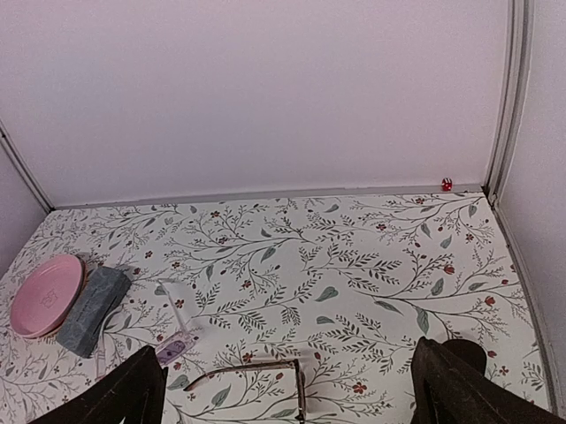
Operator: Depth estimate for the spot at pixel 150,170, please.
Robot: approx. 61.1 cm
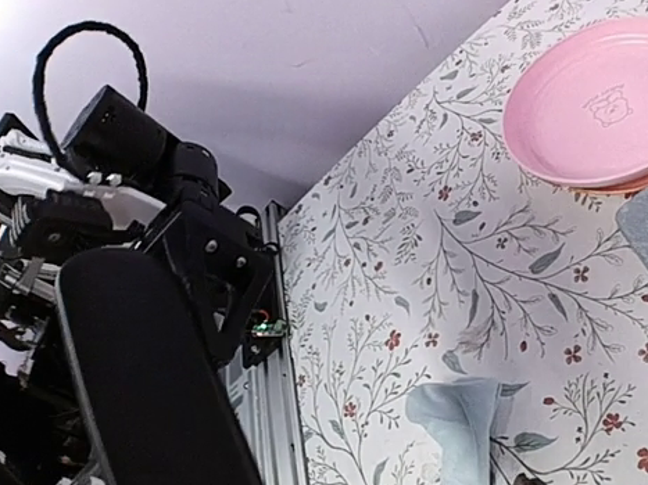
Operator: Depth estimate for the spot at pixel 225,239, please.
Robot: approx. 25.7 cm
